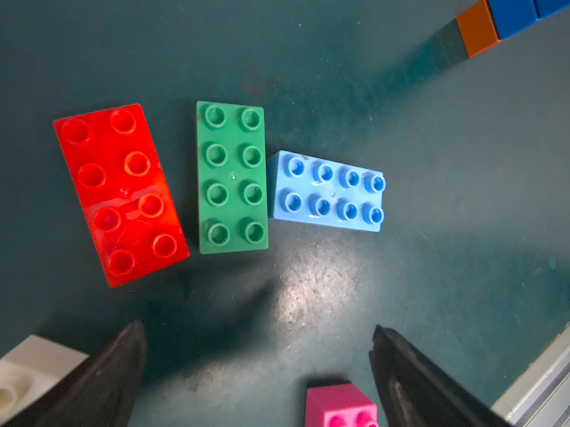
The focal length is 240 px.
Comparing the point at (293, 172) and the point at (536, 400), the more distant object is the point at (536, 400).
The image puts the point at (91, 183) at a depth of 8 centimetres.
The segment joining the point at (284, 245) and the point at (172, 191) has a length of 6 centimetres.
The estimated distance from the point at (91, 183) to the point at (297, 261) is 10 centimetres.
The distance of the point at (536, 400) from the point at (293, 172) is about 27 centimetres.
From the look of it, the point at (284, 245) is 13 centimetres from the camera.
